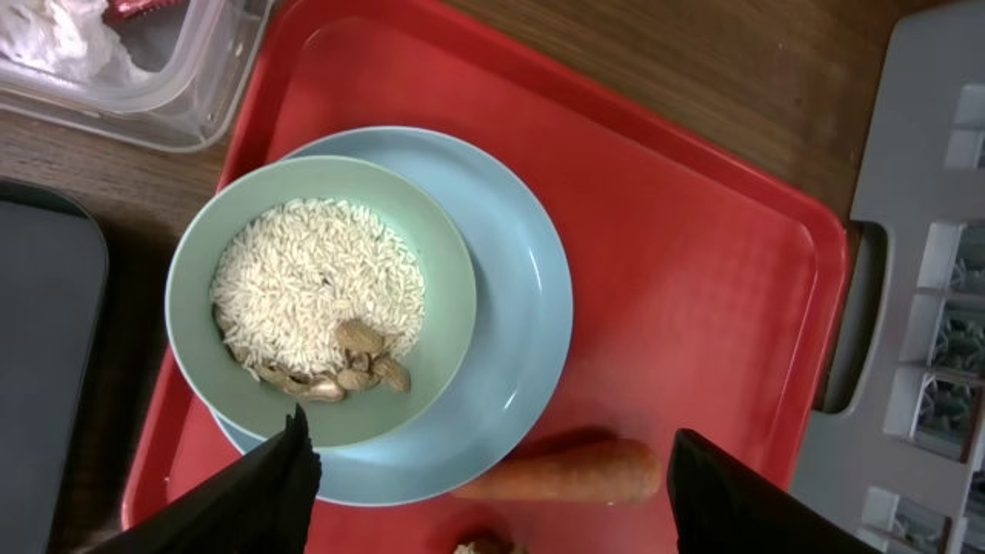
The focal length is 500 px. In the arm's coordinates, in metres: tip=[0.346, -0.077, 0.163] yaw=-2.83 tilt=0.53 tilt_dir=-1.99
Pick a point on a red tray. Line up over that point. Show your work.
Red tray: at (705, 248)
Going straight down, the gripper lands at: (375, 329)
Offset right in the picture ~ 0.220 m
Offset up in the picture ~ 0.038 m
Picture right, in the arm's axes = (cos(yaw), sin(yaw)) = (cos(-2.83), sin(-2.83)) = (-0.952, -0.307)
Picture up, in the arm's axes = (-sin(yaw), cos(yaw)) = (0.307, -0.952)
Move = offset right * picture right + offset up * picture up = 0.220 * (-0.952, -0.307) + 0.038 * (0.307, -0.952) = (-0.198, -0.104) m
Target = tip + move = (0.346, -0.077) + (-0.198, -0.104) = (0.148, -0.181) m
Length of the move = sqrt((-0.198)**2 + (-0.104)**2) = 0.224 m
Lined up before the move (within 0.02 m)? 0.224 >= 0.02, so no
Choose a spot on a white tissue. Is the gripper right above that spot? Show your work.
White tissue: at (56, 36)
Going straight down, the gripper lands at: (375, 329)
Offset right in the picture ~ -0.113 m
Offset up in the picture ~ 0.114 m
Picture right, in the arm's axes = (cos(yaw), sin(yaw)) = (cos(-2.83), sin(-2.83)) = (-0.952, -0.307)
Picture up, in the arm's axes = (-sin(yaw), cos(yaw)) = (0.307, -0.952)
Move = offset right * picture right + offset up * picture up = -0.113 * (-0.952, -0.307) + 0.114 * (0.307, -0.952) = (0.143, -0.074) m
Target = tip + move = (0.346, -0.077) + (0.143, -0.074) = (0.489, -0.151) m
Length of the move = sqrt(0.143**2 + (-0.074)**2) = 0.161 m
Lined up (within 0.02 m)? 0.161 >= 0.02, so no
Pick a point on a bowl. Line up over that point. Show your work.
Bowl: at (336, 177)
Going straight down, the gripper lands at: (375, 329)
Offset right in the picture ~ -0.017 m
Offset up in the picture ~ 0.068 m
Picture right, in the arm's axes = (cos(yaw), sin(yaw)) = (cos(-2.83), sin(-2.83)) = (-0.952, -0.307)
Picture up, in the arm's axes = (-sin(yaw), cos(yaw)) = (0.307, -0.952)
Move = offset right * picture right + offset up * picture up = -0.017 * (-0.952, -0.307) + 0.068 * (0.307, -0.952) = (0.037, -0.060) m
Target = tip + move = (0.346, -0.077) + (0.037, -0.060) = (0.383, -0.137) m
Length of the move = sqrt(0.037**2 + (-0.060)**2) = 0.070 m
Lined up before the move (within 0.02 m)? 0.070 >= 0.02, so no
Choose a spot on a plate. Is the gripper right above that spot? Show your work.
Plate: at (408, 467)
Going straight down, the gripper lands at: (375, 329)
Offset right in the picture ~ 0.019 m
Offset up in the picture ~ -0.077 m
Picture right, in the arm's axes = (cos(yaw), sin(yaw)) = (cos(-2.83), sin(-2.83)) = (-0.952, -0.307)
Picture up, in the arm's axes = (-sin(yaw), cos(yaw)) = (0.307, -0.952)
Move = offset right * picture right + offset up * picture up = 0.019 * (-0.952, -0.307) + (-0.077) * (0.307, -0.952) = (-0.042, 0.067) m
Target = tip + move = (0.346, -0.077) + (-0.042, 0.067) = (0.304, -0.010) m
Length of the move = sqrt((-0.042)**2 + 0.067**2) = 0.079 m
Lined up (within 0.02 m)? 0.079 >= 0.02, so no
